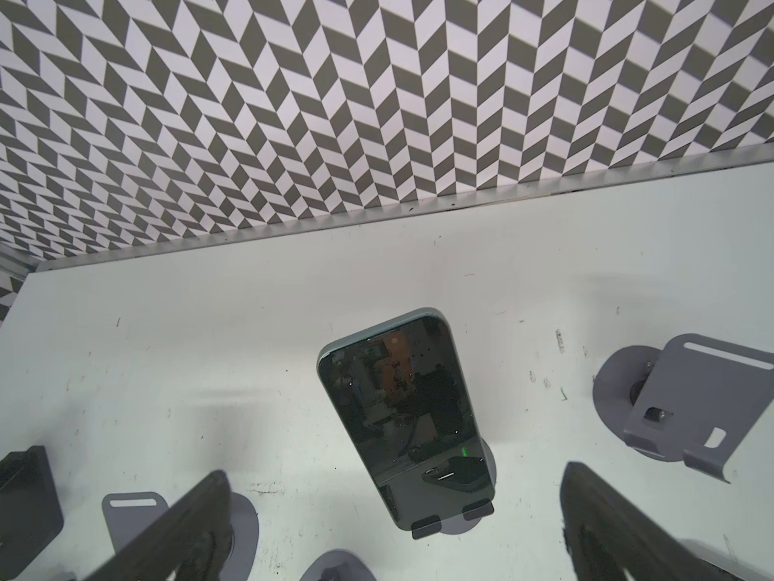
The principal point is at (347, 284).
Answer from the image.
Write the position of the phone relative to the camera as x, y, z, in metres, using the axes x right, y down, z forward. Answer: (0.013, 0.058, 0.176)
